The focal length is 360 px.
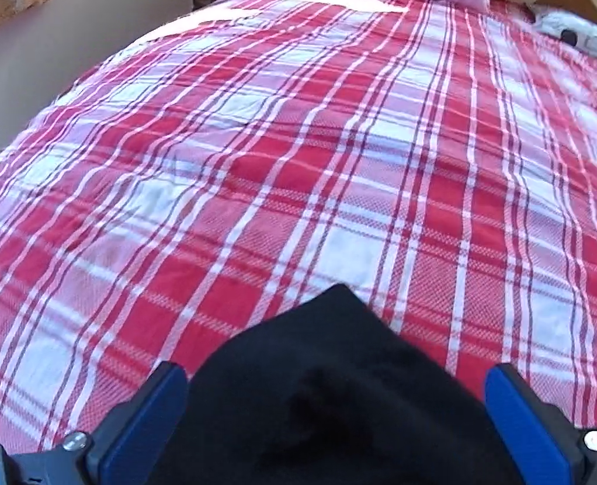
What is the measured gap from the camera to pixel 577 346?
7.69 inches

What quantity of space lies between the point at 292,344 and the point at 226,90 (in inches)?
12.38

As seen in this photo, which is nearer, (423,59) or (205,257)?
(205,257)

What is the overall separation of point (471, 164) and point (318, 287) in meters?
0.20

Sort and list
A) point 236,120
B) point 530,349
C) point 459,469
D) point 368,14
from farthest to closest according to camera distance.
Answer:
point 368,14, point 236,120, point 530,349, point 459,469

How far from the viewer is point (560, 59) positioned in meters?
0.65

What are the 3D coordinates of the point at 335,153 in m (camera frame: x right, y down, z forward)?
(0.032, -0.079, 0.309)

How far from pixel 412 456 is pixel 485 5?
3.808 ft

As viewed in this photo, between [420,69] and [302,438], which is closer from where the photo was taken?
[302,438]

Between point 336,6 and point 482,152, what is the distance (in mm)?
564

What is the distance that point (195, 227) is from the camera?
9.96 inches

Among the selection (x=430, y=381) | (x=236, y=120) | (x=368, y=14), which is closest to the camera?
(x=430, y=381)

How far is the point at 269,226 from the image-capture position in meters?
0.26

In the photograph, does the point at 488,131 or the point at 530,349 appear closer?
the point at 530,349

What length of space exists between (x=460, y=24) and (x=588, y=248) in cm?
69.3

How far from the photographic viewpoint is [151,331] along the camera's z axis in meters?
0.20

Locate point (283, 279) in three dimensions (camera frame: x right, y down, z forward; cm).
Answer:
(-1.0, 2.3, 22.8)

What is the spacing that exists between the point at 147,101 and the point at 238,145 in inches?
6.16

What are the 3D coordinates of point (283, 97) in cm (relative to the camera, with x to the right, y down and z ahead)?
(-1.9, -15.9, 37.0)

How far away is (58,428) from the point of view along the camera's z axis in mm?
157

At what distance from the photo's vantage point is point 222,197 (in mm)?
273

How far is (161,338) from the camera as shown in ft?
0.65

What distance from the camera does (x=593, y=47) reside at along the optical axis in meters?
0.79
